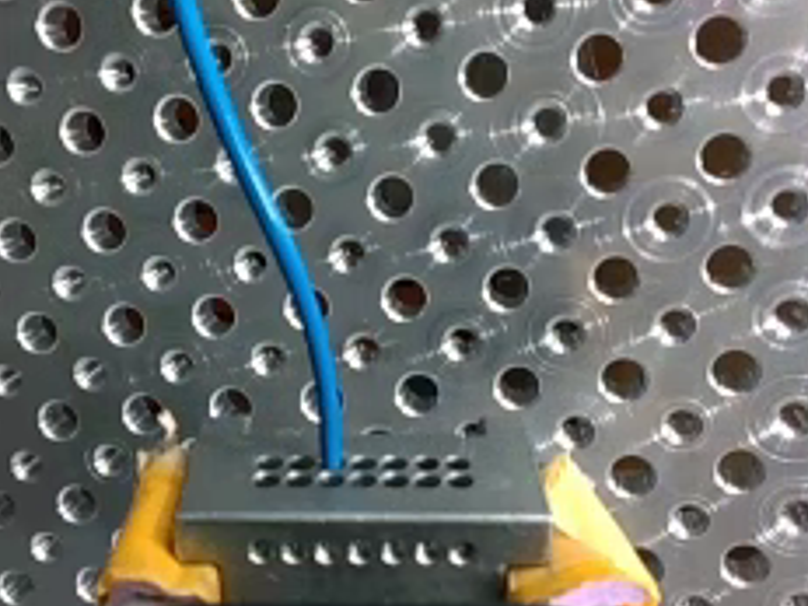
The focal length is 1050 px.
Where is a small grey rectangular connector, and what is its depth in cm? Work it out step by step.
Position in the image: (400, 530)
Endpoints: (180, 514), (547, 514)
Size in pixels = 547 - 180 = 367 px
Physical size: about 4.3 cm
Distance from the camera = focal length * physical size / size in pixels = 1050 * 4.3 / 367 = 12.3 cm
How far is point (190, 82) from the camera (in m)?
0.203
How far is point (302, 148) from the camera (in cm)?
20.3
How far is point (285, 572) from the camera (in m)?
0.126
